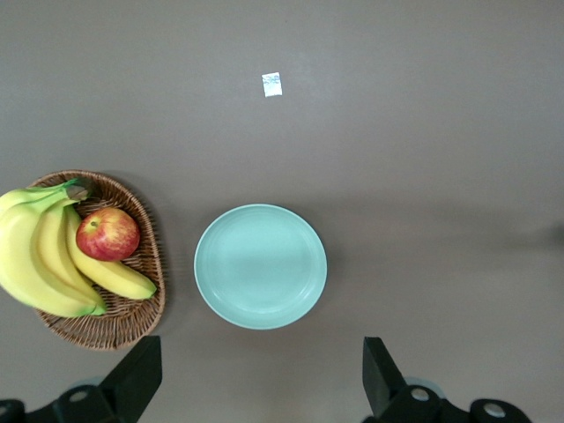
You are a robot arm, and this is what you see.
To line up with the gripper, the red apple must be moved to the right in this image.
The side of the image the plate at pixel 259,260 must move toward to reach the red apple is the left.
